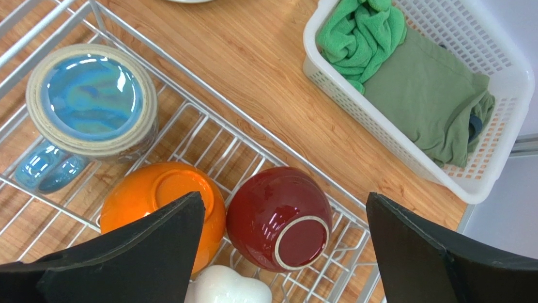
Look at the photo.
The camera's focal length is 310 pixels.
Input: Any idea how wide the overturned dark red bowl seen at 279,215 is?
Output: around 107 mm
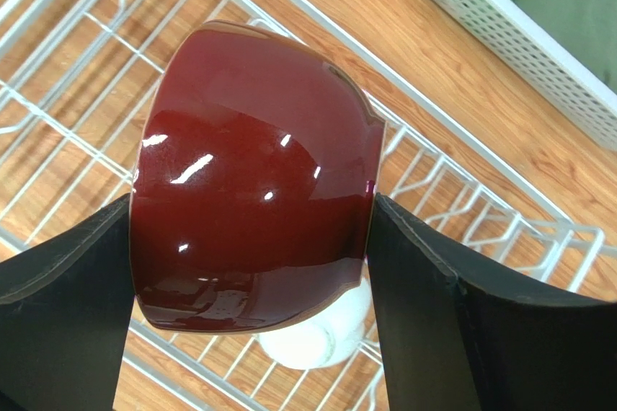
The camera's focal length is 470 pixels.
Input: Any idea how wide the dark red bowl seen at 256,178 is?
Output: around 68 mm
